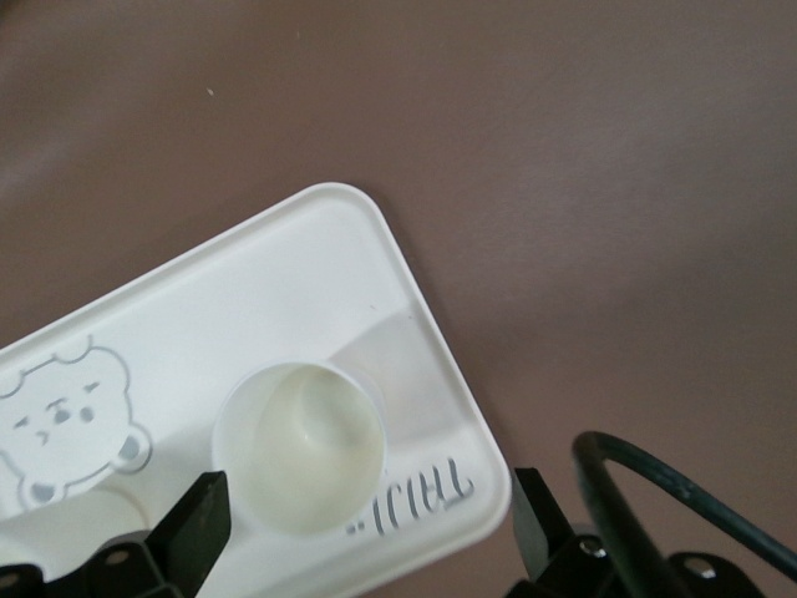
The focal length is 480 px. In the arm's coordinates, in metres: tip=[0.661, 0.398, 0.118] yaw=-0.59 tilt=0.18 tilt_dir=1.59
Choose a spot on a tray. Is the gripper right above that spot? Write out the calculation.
Tray: at (115, 391)
Where the gripper would land: (402, 409)
Gap right in the image ≈ -0.179 m
Gap up in the image ≈ 0.010 m
Image right, in the arm's axes = (cos(yaw), sin(yaw)) = (cos(-0.59), sin(-0.59)) = (0.831, -0.556)
Image up, in the arm's axes = (-sin(yaw), cos(yaw)) = (0.556, 0.831)
Move = gap right × image right + gap up × image up = -0.179 × (0.831, -0.556) + 0.010 × (0.556, 0.831) = (-0.143, 0.108) m
New position = tip + move = (0.661, 0.398) + (-0.143, 0.108) = (0.518, 0.506) m
Length of the move = √((-0.143)² + 0.108²) = 0.179 m
Lined up (within 0.02 m)? 0.179 ≥ 0.02, so no
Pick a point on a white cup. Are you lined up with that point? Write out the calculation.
White cup: at (300, 430)
Where the gripper would land: (402, 409)
Gap right in the image ≈ -0.062 m
Gap up in the image ≈ -0.012 m
Image right, in the arm's axes = (cos(yaw), sin(yaw)) = (cos(-0.59), sin(-0.59)) = (0.831, -0.556)
Image up, in the arm's axes = (-sin(yaw), cos(yaw)) = (0.556, 0.831)
Move = gap right × image right + gap up × image up = -0.062 × (0.831, -0.556) + (-0.012) × (0.556, 0.831) = (-0.058, 0.025) m
New position = tip + move = (0.661, 0.398) + (-0.058, 0.025) = (0.603, 0.423) m
Length of the move = √((-0.058)² + 0.025²) = 0.063 m
Lined up (within 0.02 m)? 0.063 ≥ 0.02, so no
